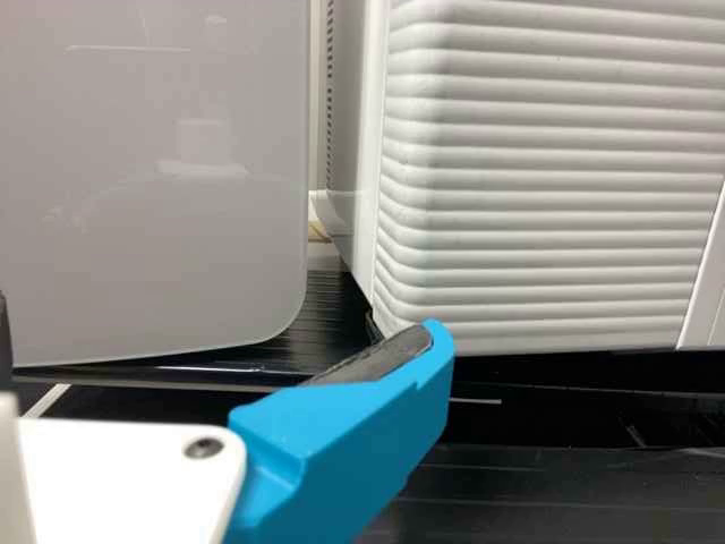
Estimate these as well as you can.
Could you estimate how far the spot at pixel 688,41 is from the camera? Answer: 0.176 m
Could you estimate how far the spot at pixel 484,230 is from the camera? Answer: 0.199 m
Could you estimate how far the spot at pixel 492,92 is from the camera? Answer: 0.181 m
Could you estimate how far the spot at pixel 721,103 is from the camera? Answer: 0.184 m
Could you estimate how far the spot at pixel 468,169 is from the camera? Answer: 0.190 m
Could you estimate how far the spot at pixel 475,326 is from the camera? Answer: 0.213 m
Tell me how far it is between the spot at pixel 492,92 and the spot at pixel 446,117. Answer: 0.018 m
depth from camera for the spot at pixel 446,117 Answer: 0.184 m
